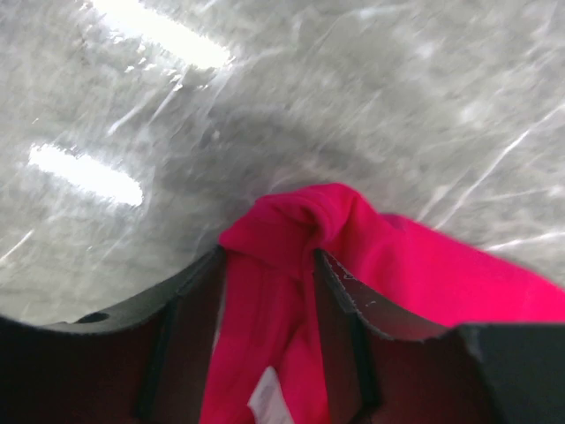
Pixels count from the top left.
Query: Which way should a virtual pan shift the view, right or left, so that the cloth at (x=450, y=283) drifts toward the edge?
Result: left
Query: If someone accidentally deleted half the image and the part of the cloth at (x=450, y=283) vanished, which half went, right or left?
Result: right
